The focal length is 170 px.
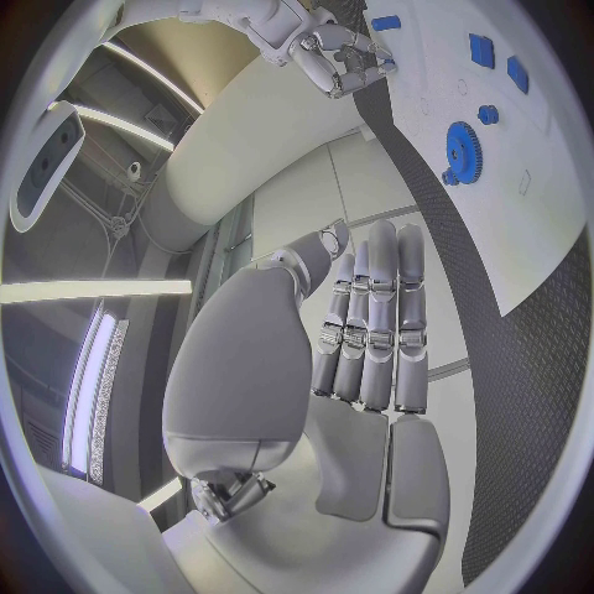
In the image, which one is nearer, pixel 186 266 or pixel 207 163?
pixel 207 163

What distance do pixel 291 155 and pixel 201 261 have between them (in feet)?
4.083

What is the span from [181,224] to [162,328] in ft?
2.768

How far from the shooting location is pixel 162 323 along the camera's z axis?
1.315 metres

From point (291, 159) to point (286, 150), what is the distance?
0.255ft

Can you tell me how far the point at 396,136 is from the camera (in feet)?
0.911

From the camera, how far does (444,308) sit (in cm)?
69.8

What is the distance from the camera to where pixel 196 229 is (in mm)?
1526

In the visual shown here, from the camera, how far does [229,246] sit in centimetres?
202.5

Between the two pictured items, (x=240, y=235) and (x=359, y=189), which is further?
(x=240, y=235)

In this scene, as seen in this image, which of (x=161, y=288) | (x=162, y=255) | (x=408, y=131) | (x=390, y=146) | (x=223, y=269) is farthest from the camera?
(x=223, y=269)

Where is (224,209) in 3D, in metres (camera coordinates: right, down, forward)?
(-0.715, -0.684, 1.435)

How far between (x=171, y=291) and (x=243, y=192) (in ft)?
2.940

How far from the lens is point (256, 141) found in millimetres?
978

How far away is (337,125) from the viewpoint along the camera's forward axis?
3.054ft

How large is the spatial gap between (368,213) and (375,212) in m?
0.051

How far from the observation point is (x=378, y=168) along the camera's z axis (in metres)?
1.051

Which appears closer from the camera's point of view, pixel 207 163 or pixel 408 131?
pixel 408 131

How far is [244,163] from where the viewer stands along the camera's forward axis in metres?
1.101

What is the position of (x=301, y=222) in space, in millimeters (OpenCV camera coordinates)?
(15, -475, 1247)

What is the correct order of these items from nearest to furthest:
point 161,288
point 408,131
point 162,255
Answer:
point 408,131 → point 161,288 → point 162,255

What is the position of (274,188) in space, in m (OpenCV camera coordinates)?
(-0.248, -0.867, 1.510)

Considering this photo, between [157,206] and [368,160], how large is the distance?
190.0cm
